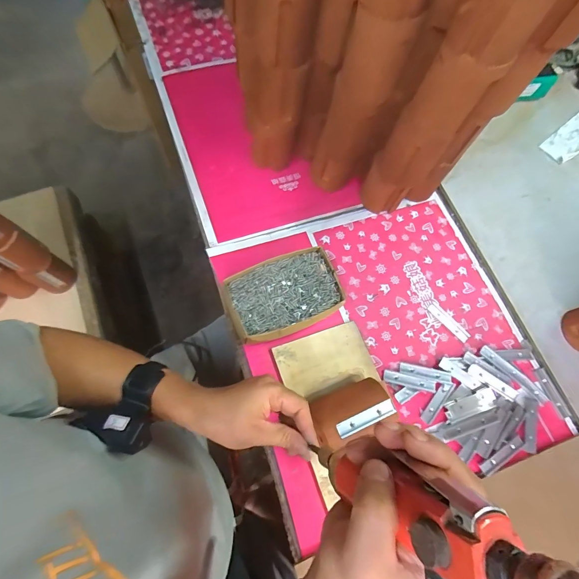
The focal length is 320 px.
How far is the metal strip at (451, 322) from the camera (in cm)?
55.5
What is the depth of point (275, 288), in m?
0.49
